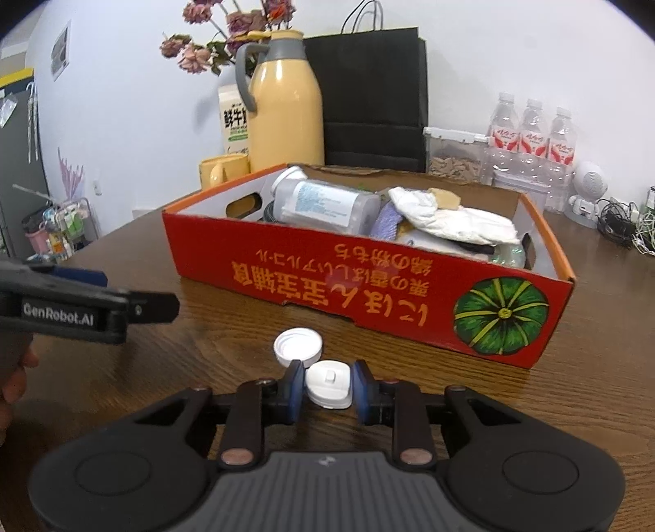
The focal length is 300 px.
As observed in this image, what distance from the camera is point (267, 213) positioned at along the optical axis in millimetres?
292

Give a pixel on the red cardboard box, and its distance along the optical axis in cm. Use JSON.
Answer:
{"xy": [369, 295], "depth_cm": 19.3}

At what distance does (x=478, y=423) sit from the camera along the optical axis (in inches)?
2.59

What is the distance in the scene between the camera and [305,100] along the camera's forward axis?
431 millimetres

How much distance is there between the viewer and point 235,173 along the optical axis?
0.49 meters

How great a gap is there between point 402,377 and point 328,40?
617mm

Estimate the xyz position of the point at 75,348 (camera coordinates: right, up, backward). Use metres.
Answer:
(-0.222, -0.047, -0.194)

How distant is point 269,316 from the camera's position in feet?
0.75

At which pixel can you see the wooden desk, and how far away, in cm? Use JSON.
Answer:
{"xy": [164, 368], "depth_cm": 18.2}

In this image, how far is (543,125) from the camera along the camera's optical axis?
1.381 feet

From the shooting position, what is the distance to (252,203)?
0.36m

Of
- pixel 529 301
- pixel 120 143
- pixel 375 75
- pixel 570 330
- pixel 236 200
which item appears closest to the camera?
pixel 529 301

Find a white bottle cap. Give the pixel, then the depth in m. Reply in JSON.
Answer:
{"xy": [298, 346], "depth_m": 0.188}

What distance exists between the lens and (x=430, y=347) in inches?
7.63

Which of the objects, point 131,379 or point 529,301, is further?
point 131,379

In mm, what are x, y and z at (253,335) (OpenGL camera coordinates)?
(-53, -29, -209)

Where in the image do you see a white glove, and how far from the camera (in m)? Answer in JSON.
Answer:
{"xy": [450, 221], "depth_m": 0.202}

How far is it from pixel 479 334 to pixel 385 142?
18.15 inches

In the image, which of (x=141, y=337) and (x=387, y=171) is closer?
(x=141, y=337)

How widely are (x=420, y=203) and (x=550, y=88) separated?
54.1 cm

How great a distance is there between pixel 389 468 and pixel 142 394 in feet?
0.57

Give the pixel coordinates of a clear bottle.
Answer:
[324, 207]
